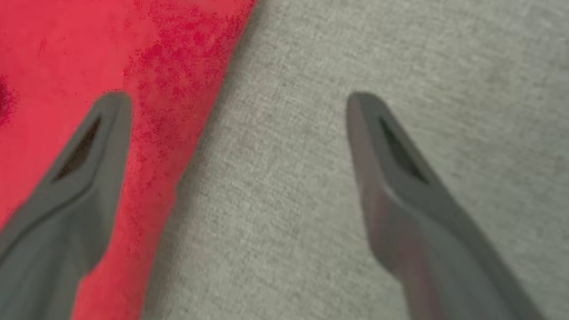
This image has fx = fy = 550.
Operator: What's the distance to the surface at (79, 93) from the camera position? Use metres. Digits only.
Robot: 0.179
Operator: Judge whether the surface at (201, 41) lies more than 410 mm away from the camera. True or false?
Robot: False.
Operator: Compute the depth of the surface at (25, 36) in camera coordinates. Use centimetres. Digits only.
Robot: 18.3
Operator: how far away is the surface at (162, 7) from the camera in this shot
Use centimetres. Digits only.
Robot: 16.9
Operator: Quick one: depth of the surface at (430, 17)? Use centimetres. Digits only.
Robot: 17.5
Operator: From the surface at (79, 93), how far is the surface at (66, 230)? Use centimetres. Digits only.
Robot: 11.4
